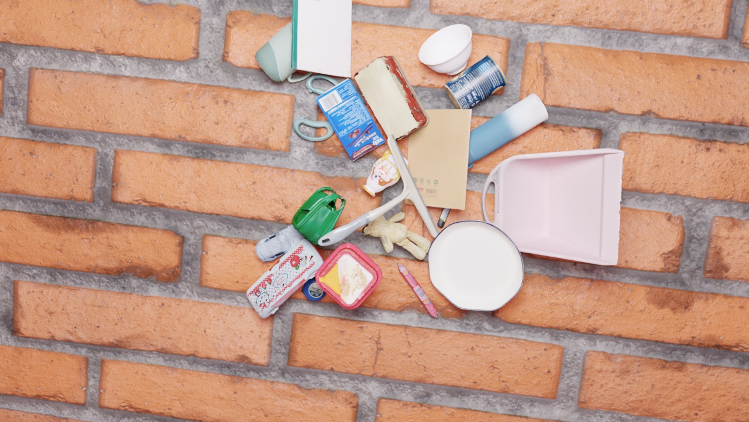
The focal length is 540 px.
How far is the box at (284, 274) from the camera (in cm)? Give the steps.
Edges: (252, 307), (316, 248)
Real size ≈ 19.1 cm
Apparent size = √((316 − 252)² + (307 − 248)²) = 87 px
Distance = focal length × real size ÷ apparent size = 540 × 19.1 ÷ 87 = 118.6 cm
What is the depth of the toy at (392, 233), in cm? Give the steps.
Edges: (375, 219), (423, 259)
Real size ≈ 13.8 cm
Apparent size = √((423 − 375)² + (259 − 219)²) = 62 px
Distance = focal length × real size ÷ apparent size = 540 × 13.8 ÷ 62 = 120.2 cm
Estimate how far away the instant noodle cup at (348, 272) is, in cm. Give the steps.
Edges: (327, 258), (369, 295)
Real size ≈ 12.2 cm
Apparent size = √((369 − 327)² + (295 − 258)²) = 56 px
Distance = focal length × real size ÷ apparent size = 540 × 12.2 ÷ 56 = 117.6 cm
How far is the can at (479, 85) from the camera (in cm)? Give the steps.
Edges: (450, 100), (500, 67)
Real size ≈ 12.4 cm
Apparent size = √((500 − 450)² + (100 − 67)²) = 60 px
Distance = focal length × real size ÷ apparent size = 540 × 12.4 ÷ 60 = 111.6 cm
